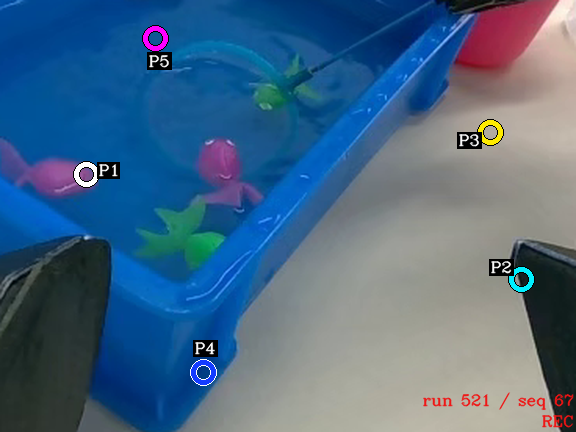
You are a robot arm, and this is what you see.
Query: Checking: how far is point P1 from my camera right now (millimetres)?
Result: 237 mm.
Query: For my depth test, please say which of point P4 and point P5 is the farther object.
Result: Point P5.
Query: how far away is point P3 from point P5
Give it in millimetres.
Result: 192 mm.
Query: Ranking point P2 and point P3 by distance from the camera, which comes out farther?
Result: Point P3.
